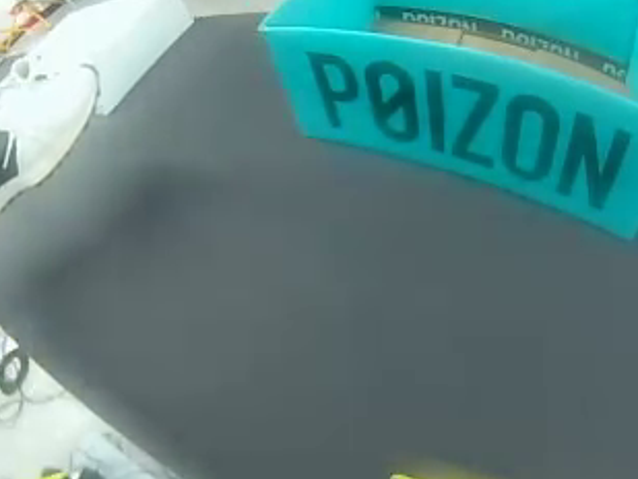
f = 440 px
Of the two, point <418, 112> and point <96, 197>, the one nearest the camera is point <418, 112>.
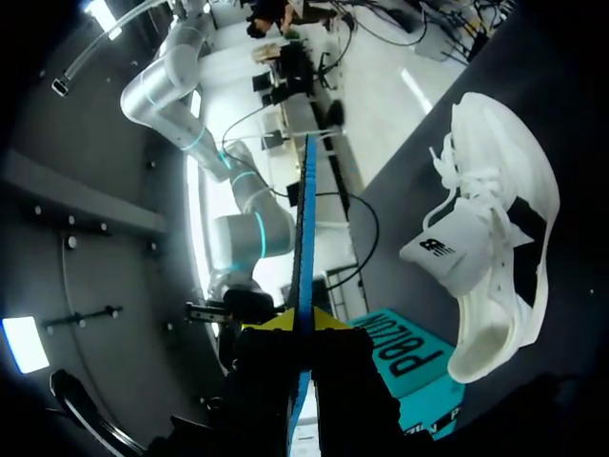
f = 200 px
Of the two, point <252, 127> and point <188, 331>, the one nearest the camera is point <188, 331>.
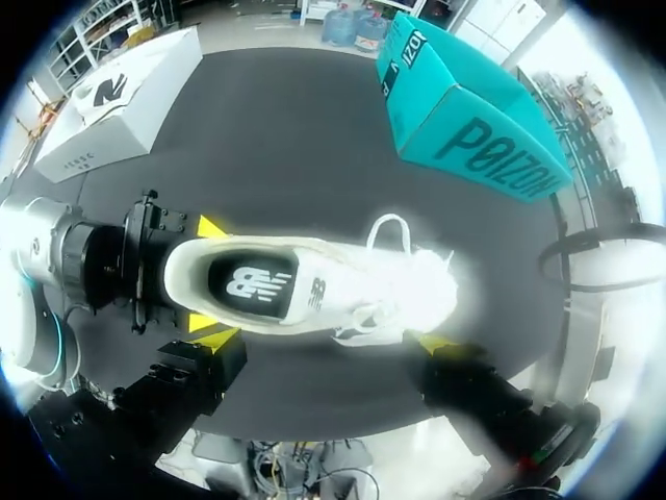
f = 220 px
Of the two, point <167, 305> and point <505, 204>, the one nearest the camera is point <167, 305>.
